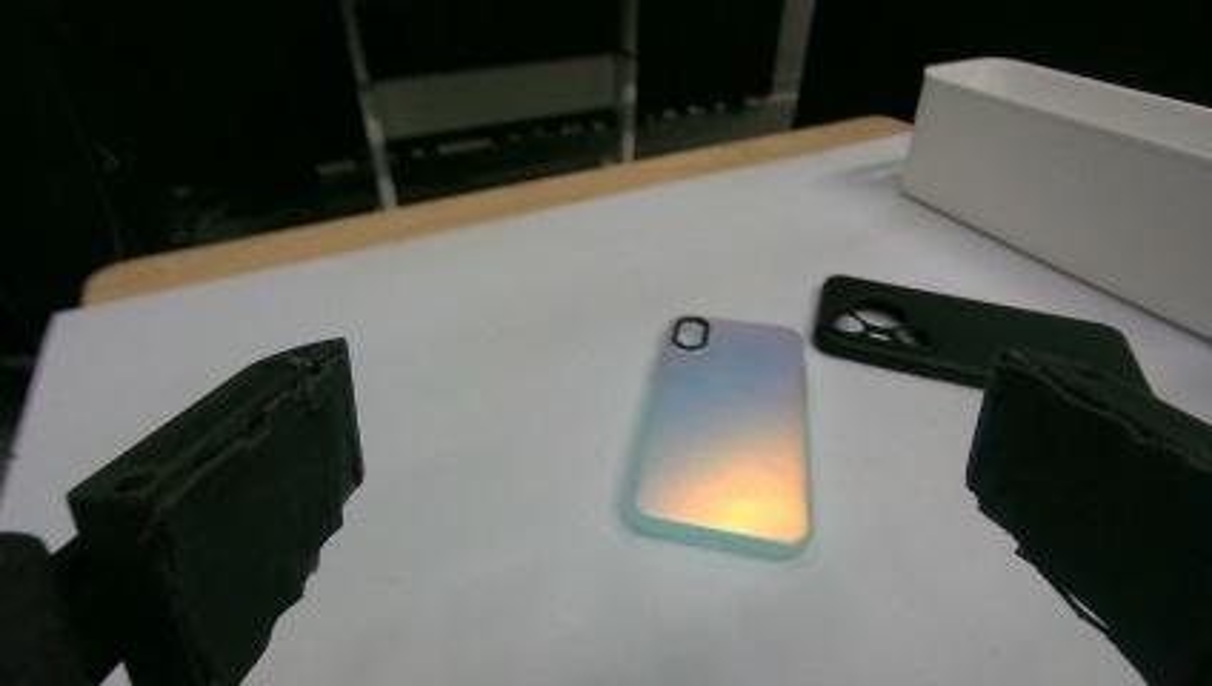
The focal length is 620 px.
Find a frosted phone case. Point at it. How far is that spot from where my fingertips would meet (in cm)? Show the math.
Where the fingertips would meet: pixel (659, 385), depth ~ 11.4 cm
Frosted phone case: pixel (718, 481), depth ~ 26.4 cm
Forward = object depth - fingertip depth = 26.4 - 11.4 = 15.0 cm
Right of the fingertips ~ 3.8 cm
Down from the fingertips ~ 5.1 cm
Total distance = sqrt(forward**2 + right**2 + down**2) = sqrt(15.0**2 + 3.8**2 + 5.1**2) = 16.3 cm
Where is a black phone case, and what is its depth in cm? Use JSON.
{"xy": [919, 332], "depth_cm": 34.4}
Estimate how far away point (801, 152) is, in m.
0.632
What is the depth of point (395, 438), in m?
0.287
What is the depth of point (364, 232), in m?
0.488
